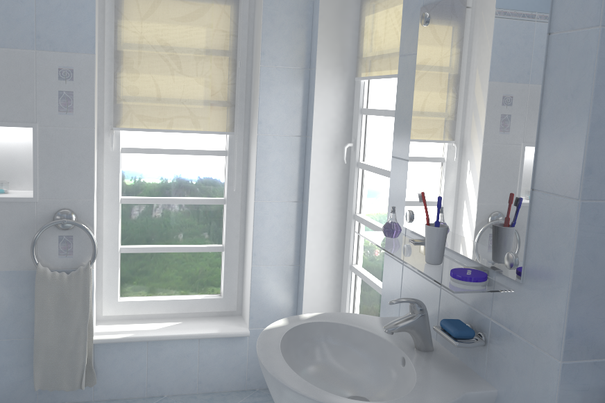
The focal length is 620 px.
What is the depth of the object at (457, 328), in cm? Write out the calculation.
Edges: (442, 319), (471, 339)
True span: about 8.8 cm
Span in pixels = sqrt((471 - 442)^2 + (339 - 319)^2) = 35 px
Depth = focal length * true span / span in pixels = 620 * 8.8 / 35 = 155.9 cm
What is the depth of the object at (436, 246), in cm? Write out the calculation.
Edges: (438, 222), (436, 265)
True span: about 10.9 cm
Span in pixels = sqrt((438 - 436)^2 + (265 - 222)^2) = 43 px
Depth = focal length * true span / span in pixels = 620 * 10.9 / 43 = 157.2 cm
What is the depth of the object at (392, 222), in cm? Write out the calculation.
Edges: (395, 207), (383, 234)
True span: about 8.8 cm
Span in pixels = sqrt((395 - 383)^2 + (234 - 207)^2) = 30 px
Depth = focal length * true span / span in pixels = 620 * 8.8 / 30 = 181.9 cm
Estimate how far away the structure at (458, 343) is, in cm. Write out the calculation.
Edges: (434, 330), (485, 339)
True span: about 13.1 cm
Span in pixels = sqrt((485 - 434)^2 + (339 - 330)^2) = 52 px
Depth = focal length * true span / span in pixels = 620 * 13.1 / 52 = 156.2 cm
